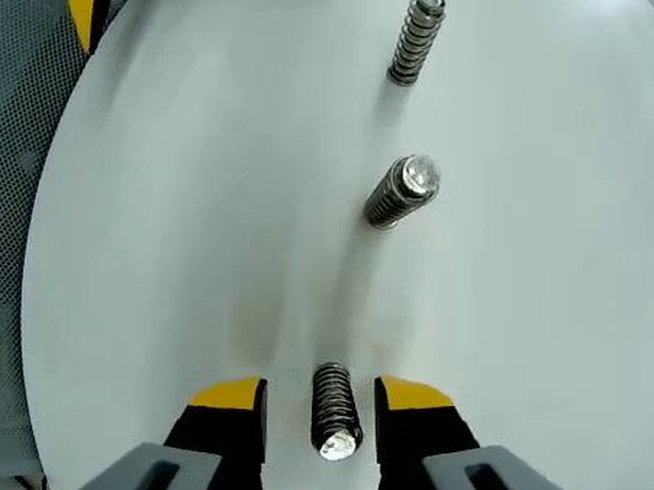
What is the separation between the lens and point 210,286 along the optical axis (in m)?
0.134

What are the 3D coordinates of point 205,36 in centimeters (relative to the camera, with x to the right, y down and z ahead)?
(-7.4, -12.7, 14.5)

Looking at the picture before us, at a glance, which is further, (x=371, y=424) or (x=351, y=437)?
(x=371, y=424)

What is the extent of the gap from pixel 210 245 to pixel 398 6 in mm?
184

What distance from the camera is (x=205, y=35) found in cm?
14.5

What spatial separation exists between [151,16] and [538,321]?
1.043 feet

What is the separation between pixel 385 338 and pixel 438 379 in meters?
0.036

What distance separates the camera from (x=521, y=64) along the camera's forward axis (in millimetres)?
148

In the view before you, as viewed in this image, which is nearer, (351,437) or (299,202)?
(351,437)

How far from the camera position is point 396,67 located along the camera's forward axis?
0.438ft

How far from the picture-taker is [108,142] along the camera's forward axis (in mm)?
139

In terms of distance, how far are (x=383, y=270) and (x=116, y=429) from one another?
181 mm

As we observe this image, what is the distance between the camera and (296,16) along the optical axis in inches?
5.77

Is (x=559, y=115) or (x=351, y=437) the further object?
(x=559, y=115)

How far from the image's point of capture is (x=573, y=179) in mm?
142

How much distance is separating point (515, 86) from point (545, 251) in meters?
0.103

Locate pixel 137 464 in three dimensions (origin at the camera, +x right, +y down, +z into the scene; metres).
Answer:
(-0.044, 0.052, 0.047)

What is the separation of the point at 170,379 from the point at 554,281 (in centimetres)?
21.3

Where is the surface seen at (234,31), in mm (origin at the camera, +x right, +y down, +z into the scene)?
(-55, -128, 145)

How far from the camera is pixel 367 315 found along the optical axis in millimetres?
135

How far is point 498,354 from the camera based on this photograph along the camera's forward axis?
13.4cm
